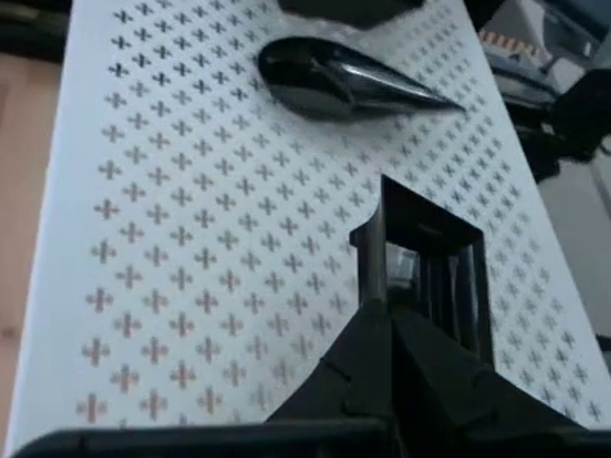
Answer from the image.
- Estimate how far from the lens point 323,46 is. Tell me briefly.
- In camera coordinates, point 323,46 has a depth of 23.3 cm.
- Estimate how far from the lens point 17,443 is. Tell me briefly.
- In camera coordinates, point 17,443 has a depth of 13.0 cm.
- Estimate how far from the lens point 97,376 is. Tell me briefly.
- In camera coordinates, point 97,376 has a depth of 14.4 cm.
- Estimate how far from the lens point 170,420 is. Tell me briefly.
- In camera coordinates, point 170,420 has a depth of 14.5 cm.
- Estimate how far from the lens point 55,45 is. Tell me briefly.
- In camera coordinates, point 55,45 has a depth of 37.5 cm.
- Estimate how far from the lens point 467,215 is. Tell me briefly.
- In camera coordinates, point 467,215 has a depth of 23.3 cm.
